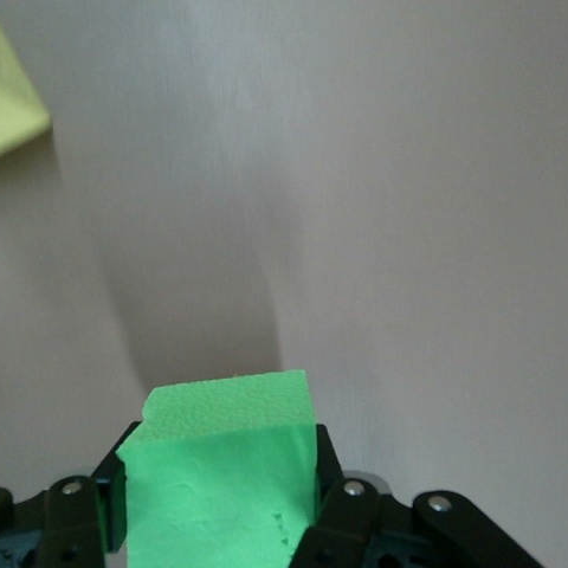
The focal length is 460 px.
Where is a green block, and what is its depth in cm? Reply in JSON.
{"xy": [219, 458], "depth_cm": 12.6}
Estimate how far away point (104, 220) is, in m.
0.217
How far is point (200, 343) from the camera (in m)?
0.225
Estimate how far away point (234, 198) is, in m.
0.217
